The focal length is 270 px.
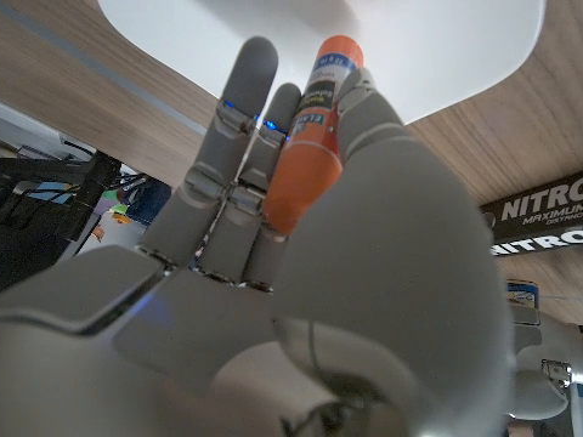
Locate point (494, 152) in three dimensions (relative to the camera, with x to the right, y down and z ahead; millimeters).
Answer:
(171, -51, 217)

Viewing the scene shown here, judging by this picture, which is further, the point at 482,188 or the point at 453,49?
the point at 482,188

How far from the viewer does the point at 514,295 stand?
444mm

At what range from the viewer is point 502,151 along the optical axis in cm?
21.4

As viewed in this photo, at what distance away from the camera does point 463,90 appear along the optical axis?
0.155 m

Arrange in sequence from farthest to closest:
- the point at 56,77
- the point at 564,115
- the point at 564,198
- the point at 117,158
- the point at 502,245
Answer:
the point at 117,158 > the point at 56,77 > the point at 502,245 > the point at 564,198 > the point at 564,115

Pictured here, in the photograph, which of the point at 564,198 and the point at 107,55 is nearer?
the point at 564,198

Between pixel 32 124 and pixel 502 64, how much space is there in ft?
2.169

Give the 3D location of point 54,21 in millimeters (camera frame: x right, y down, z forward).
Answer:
(-202, -156, 247)

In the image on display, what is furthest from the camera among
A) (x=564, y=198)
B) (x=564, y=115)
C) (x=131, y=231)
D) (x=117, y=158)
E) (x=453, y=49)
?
(x=131, y=231)

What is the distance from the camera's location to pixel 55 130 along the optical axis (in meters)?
0.485

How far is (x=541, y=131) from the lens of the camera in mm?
187

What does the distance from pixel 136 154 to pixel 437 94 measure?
0.452m

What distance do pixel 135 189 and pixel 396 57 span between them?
27.36 inches

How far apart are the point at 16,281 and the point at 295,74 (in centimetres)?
77.7

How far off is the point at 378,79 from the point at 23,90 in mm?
459

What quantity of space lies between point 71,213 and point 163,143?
264 millimetres

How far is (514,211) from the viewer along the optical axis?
24.8 centimetres

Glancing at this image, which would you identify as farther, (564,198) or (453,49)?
(564,198)

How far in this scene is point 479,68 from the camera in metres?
0.141

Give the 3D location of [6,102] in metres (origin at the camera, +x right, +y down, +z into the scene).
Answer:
(-0.419, -0.158, 0.428)

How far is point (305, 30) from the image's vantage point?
0.543 feet

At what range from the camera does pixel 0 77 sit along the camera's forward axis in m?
0.363
